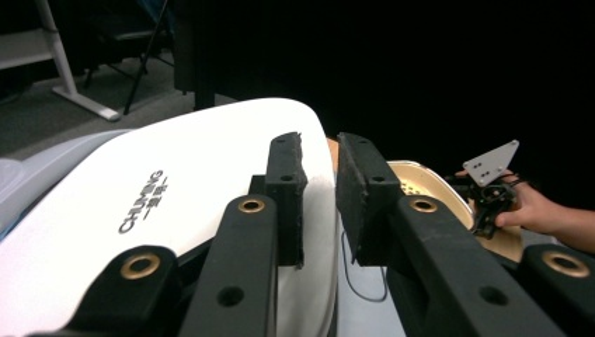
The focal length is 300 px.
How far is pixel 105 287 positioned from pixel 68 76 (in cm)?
216.4

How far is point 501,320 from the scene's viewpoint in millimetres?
47

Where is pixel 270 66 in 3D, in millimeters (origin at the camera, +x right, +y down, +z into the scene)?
(-125, -489, 1468)

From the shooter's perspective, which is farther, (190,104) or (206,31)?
(190,104)

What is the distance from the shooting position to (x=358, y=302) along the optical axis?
0.130 m

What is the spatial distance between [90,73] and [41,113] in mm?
428

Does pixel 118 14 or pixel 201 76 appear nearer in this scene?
pixel 201 76

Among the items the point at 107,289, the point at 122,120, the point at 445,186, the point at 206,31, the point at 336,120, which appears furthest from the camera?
the point at 122,120

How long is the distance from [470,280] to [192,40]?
5.711 ft

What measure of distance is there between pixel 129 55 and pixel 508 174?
2.403 m

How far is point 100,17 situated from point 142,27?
252mm

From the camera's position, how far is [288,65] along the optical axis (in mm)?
1404

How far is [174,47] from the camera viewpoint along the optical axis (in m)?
1.591

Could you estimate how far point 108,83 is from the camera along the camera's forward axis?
202.1 cm

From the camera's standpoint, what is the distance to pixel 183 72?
165.7cm

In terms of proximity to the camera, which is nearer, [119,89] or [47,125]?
[47,125]

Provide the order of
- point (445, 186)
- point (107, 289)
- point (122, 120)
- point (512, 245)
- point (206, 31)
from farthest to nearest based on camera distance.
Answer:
point (122, 120)
point (206, 31)
point (512, 245)
point (445, 186)
point (107, 289)

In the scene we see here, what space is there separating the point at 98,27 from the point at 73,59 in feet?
1.420

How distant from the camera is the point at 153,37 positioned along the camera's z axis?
1700 millimetres

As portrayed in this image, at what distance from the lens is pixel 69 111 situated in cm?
169.5

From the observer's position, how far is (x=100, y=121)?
5.504 ft

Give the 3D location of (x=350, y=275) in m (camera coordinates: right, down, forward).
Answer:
(0.025, 0.050, 0.139)

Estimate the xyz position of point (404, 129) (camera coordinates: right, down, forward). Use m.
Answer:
(0.429, -0.150, 1.196)
